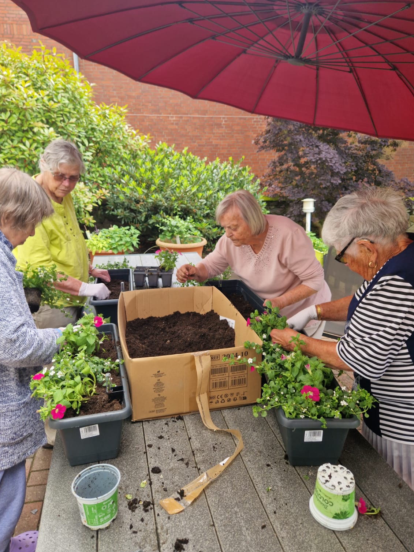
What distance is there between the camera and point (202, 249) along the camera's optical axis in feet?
15.8

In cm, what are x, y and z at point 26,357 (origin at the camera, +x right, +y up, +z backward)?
(-63, -28, -129)

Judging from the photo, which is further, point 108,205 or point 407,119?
point 108,205

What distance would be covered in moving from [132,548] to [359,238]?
1.31 metres

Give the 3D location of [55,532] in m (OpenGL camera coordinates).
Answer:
(-0.44, -0.74, -1.07)

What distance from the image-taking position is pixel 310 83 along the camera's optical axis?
92.2 inches

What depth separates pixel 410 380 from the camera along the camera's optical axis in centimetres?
143

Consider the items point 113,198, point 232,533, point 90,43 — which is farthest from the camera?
point 113,198

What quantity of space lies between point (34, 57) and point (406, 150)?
10.7 m

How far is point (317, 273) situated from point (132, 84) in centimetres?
957

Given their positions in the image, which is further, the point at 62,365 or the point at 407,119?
the point at 407,119

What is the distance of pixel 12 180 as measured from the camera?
4.47 ft

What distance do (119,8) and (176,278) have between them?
1565 millimetres

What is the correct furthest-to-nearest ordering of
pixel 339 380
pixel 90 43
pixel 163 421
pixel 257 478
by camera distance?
1. pixel 339 380
2. pixel 90 43
3. pixel 163 421
4. pixel 257 478

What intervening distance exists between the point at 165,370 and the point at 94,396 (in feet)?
0.88

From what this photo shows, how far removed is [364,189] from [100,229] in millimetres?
5595

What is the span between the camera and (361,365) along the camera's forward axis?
136 cm

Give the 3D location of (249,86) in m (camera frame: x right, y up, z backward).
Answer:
(0.27, 1.24, -2.43)

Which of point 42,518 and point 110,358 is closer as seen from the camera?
point 42,518

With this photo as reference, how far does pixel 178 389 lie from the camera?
1.48m

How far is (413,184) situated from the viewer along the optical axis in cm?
732

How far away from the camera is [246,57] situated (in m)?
2.27

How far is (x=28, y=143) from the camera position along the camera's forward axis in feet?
15.8
